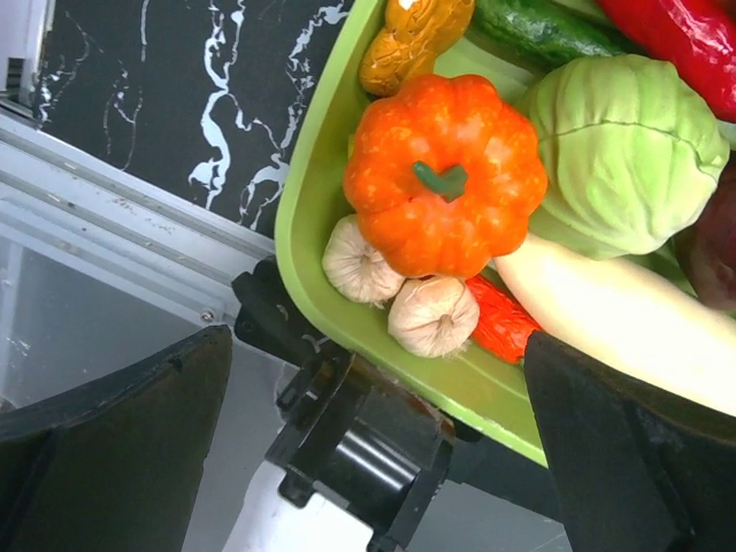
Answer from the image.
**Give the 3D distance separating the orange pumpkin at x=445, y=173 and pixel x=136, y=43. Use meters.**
0.235

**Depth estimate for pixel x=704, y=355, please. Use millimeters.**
256

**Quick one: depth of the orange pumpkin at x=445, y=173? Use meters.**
0.181

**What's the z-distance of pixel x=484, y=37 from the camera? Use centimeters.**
25.8

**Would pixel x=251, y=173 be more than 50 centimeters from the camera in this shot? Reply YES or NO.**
NO

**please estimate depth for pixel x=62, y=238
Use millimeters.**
367

